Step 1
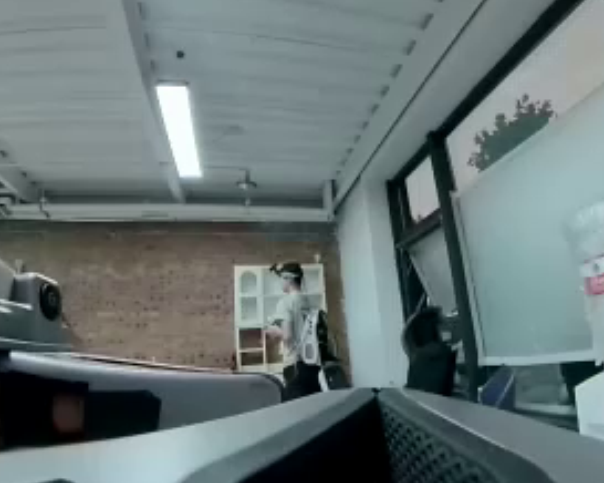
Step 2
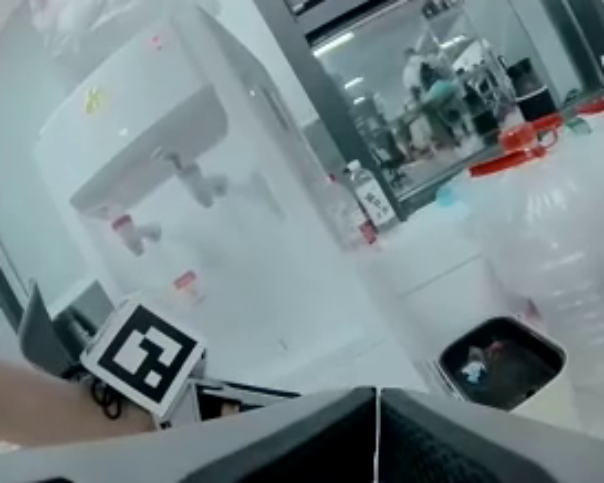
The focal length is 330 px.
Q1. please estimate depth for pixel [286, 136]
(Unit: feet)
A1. 1.4

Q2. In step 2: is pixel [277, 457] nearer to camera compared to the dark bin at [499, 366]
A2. yes

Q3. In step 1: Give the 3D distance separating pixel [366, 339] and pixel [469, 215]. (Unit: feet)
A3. 5.8

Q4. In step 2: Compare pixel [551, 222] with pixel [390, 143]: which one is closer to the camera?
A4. pixel [551, 222]

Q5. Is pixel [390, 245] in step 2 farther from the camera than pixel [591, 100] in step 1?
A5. no

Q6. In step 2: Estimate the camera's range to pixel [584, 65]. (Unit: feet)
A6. 2.7

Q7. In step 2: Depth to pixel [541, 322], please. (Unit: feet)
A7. 1.6

